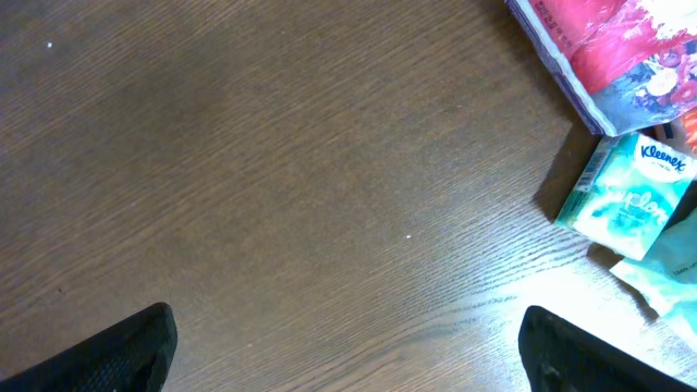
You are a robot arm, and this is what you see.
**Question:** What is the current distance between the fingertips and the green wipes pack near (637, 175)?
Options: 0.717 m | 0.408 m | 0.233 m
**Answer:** 0.233 m

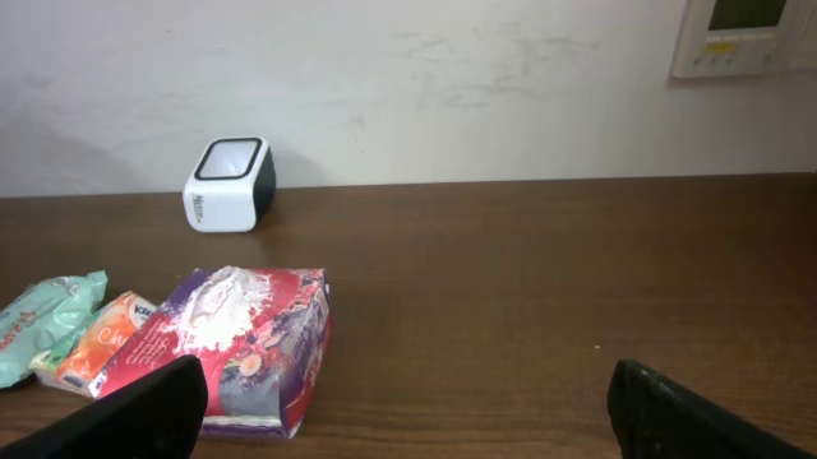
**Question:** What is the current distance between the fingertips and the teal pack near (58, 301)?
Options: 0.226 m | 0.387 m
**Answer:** 0.387 m

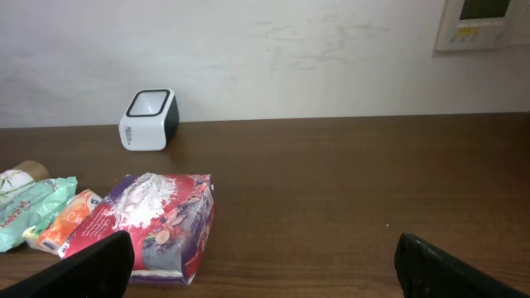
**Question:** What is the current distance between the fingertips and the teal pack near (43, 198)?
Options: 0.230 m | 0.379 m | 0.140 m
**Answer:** 0.379 m

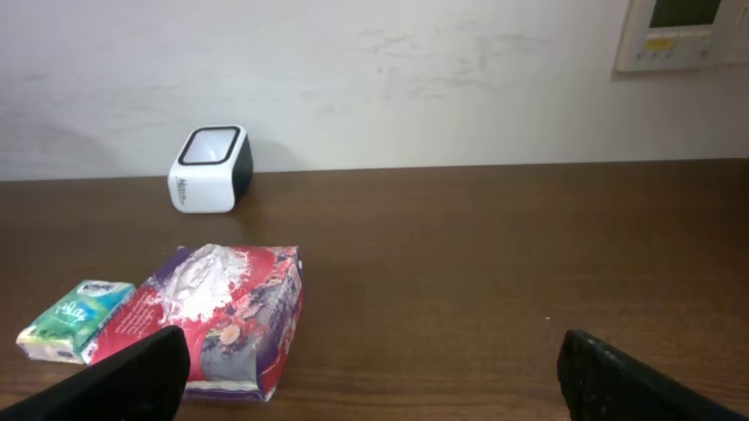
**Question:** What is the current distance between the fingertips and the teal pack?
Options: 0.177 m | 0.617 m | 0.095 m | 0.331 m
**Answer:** 0.331 m

